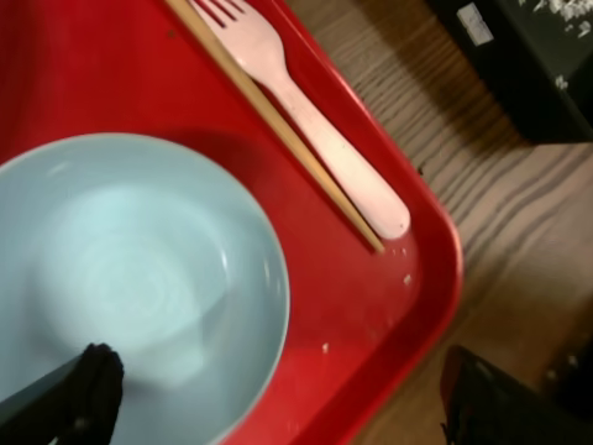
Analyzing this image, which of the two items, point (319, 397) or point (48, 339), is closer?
point (48, 339)

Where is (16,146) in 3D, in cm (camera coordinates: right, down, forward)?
(-11.9, -3.2, 16.5)

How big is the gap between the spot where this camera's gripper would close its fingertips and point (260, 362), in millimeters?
73

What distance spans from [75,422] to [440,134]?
22.2 cm

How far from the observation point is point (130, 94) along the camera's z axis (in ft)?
0.59

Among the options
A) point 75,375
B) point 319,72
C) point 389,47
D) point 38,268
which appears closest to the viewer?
point 75,375

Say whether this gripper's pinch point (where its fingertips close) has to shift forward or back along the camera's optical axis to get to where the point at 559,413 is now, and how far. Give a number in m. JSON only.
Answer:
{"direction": "back", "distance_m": 0.031}

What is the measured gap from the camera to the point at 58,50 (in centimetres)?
17.1

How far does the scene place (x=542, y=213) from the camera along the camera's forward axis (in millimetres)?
257

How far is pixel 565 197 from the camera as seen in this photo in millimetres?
264

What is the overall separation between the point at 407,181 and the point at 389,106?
46mm

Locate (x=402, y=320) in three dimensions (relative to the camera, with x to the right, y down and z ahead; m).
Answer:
(0.057, 0.053, 0.218)

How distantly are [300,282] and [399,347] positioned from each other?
63mm

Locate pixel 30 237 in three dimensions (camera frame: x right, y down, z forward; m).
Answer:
(-0.106, 0.006, 0.155)

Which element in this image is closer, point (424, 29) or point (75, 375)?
point (75, 375)

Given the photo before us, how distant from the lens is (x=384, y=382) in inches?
7.86

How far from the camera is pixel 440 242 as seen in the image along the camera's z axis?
0.703ft

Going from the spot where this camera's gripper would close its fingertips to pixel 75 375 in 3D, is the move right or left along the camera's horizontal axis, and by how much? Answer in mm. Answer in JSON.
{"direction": "left", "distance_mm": 38}

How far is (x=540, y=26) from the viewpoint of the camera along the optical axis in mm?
256

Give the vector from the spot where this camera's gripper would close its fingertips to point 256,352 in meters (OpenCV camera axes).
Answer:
(-0.013, 0.020, 0.071)

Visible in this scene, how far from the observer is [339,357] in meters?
0.21

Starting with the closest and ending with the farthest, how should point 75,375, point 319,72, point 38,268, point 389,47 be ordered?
point 75,375 → point 38,268 → point 319,72 → point 389,47

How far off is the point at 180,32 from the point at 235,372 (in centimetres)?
15.7

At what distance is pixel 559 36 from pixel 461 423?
0.27 meters

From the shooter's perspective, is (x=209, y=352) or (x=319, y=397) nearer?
(x=209, y=352)

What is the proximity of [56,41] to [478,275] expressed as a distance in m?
0.25

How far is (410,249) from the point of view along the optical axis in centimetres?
22.2
